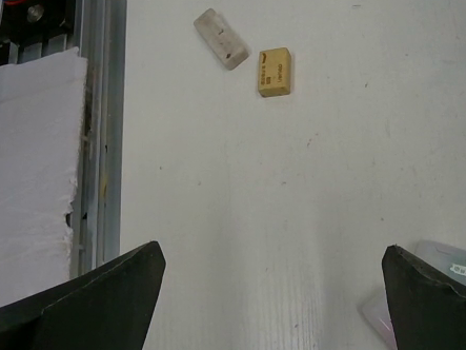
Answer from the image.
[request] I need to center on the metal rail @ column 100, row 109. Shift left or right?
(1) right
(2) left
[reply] 2
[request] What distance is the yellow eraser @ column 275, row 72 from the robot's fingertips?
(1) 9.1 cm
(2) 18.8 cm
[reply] 2
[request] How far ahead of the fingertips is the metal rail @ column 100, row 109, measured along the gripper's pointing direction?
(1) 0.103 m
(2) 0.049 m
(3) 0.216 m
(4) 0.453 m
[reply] 3
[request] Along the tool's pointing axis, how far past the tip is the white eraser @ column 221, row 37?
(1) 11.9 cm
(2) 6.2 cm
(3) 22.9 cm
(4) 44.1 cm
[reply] 3
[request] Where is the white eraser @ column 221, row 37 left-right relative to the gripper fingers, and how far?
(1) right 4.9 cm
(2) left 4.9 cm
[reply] 2
